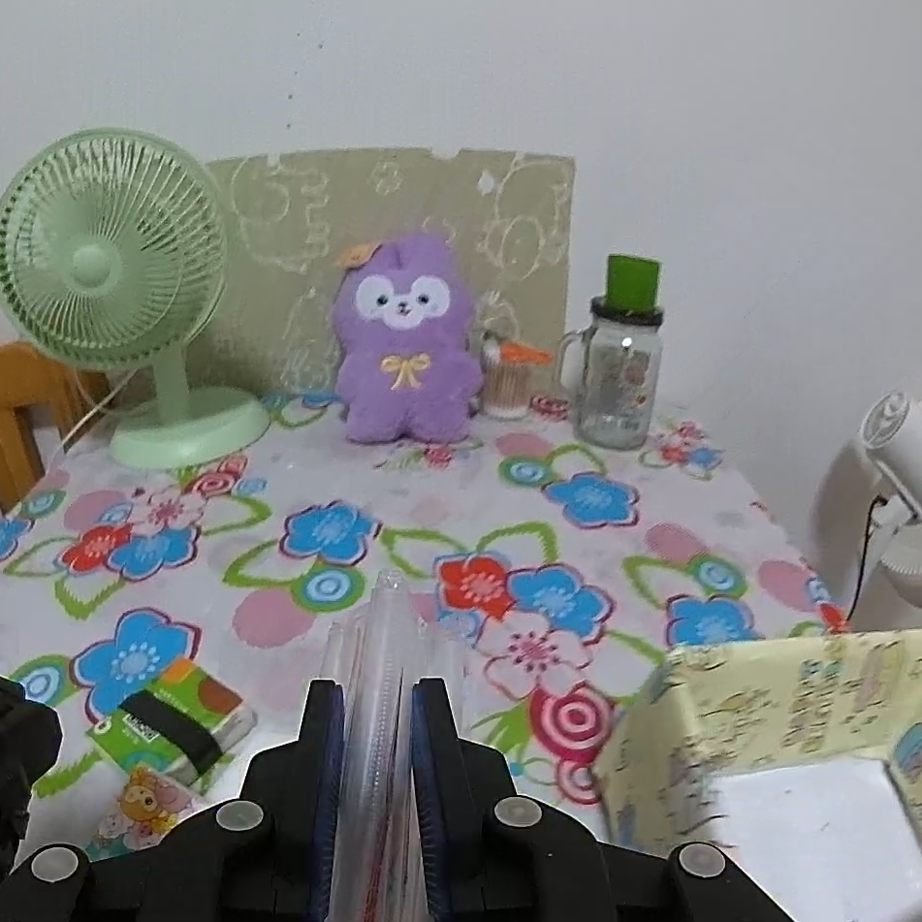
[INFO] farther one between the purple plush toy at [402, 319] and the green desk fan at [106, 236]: purple plush toy
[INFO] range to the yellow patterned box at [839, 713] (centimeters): 21.2
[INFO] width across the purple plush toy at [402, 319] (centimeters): 12.2
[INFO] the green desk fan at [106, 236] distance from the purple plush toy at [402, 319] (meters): 0.279
